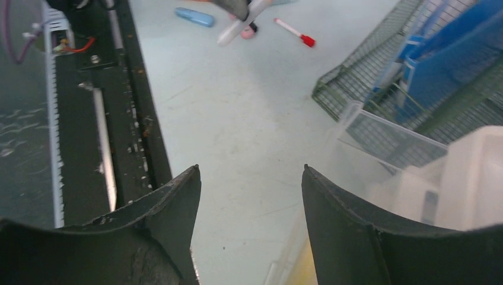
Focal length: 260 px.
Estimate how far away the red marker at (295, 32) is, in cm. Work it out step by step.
Real span ≈ 10.8 cm
Edges: (274, 18), (314, 44)
Span in pixels = √((314 − 274)² + (44 − 18)²) = 48 px
Depth = focal length × real span / span in pixels = 260 × 10.8 / 48 = 58.5 cm
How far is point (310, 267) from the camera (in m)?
0.213
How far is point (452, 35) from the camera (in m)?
0.357
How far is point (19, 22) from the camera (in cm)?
48.9
